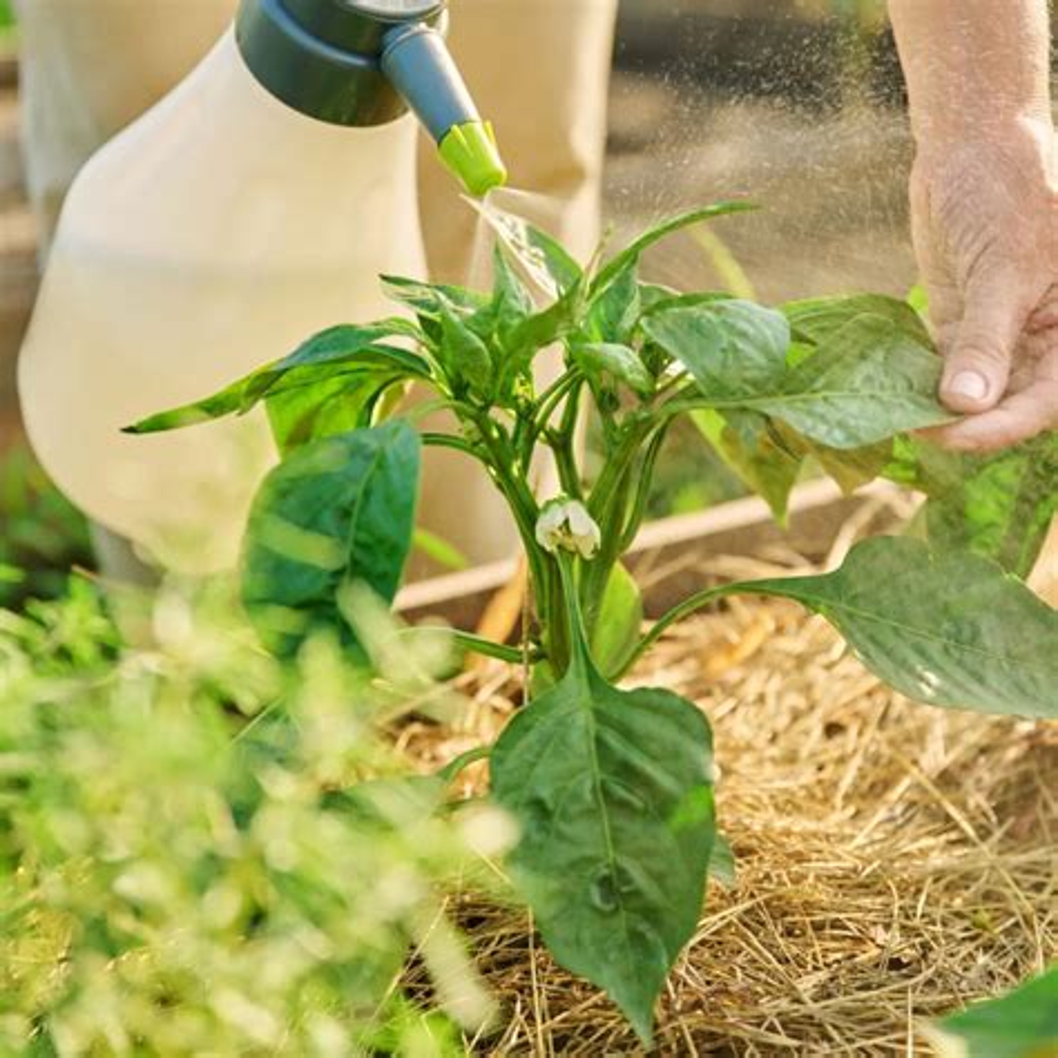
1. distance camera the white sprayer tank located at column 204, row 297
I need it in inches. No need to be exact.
Approximately 48 in.
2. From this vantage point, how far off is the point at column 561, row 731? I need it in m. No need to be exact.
Maybe 1.03 m.
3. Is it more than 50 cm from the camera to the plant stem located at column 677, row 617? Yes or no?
yes
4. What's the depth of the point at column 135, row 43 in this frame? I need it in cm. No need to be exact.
The camera is 136 cm from the point at column 135, row 43.
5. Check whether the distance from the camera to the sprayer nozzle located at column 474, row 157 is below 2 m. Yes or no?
yes
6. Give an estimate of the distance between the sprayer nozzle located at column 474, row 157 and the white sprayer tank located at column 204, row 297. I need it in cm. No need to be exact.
Close to 18 cm.
